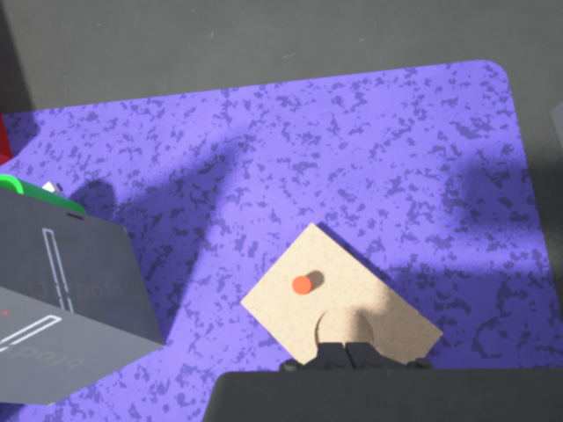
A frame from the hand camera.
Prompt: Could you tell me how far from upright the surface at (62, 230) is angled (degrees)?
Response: 0 deg.

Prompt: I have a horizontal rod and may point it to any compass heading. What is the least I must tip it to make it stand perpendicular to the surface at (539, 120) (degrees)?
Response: 90 deg.

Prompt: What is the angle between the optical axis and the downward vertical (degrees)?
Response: 17 deg.

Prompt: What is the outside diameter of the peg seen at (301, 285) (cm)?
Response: 0.9 cm.

